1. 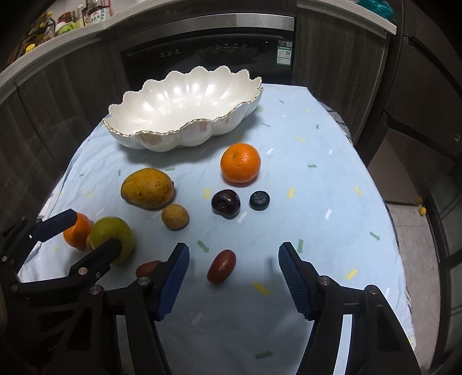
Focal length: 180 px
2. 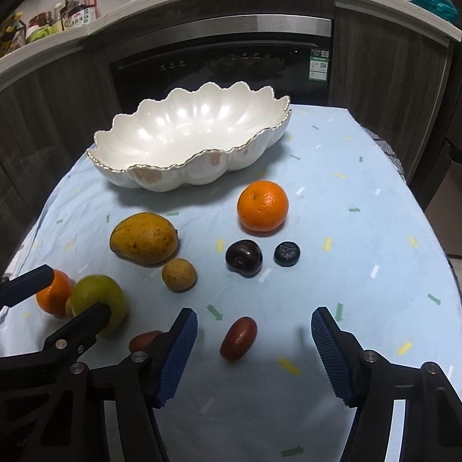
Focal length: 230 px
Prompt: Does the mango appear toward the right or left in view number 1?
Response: left

